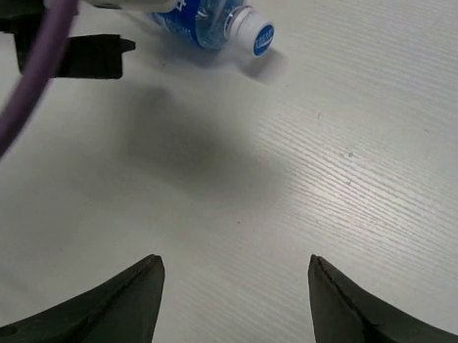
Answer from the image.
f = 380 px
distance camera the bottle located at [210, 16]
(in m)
That's 0.295 m.
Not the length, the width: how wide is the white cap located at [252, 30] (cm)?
Around 3.5 cm, I'd say.
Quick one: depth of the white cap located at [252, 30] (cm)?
Around 29.0 cm.
